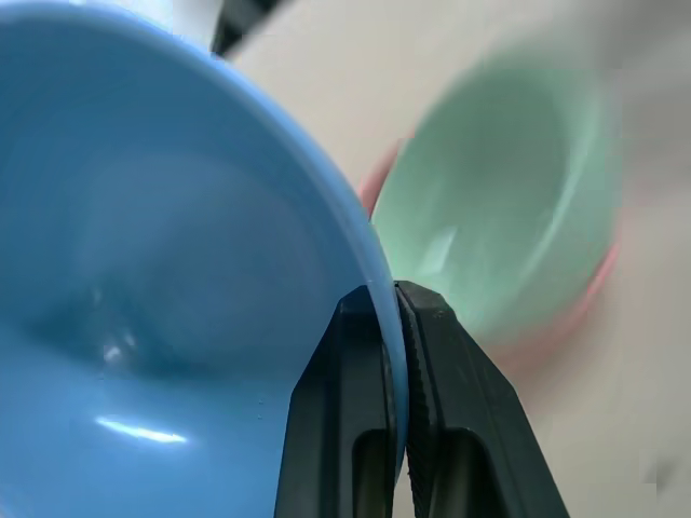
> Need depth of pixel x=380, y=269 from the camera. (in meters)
0.071 m
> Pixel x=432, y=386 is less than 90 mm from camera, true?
yes
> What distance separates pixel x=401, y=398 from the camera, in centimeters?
6.8 cm
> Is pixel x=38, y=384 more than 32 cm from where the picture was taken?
no
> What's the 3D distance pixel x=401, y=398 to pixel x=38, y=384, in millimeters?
129 mm
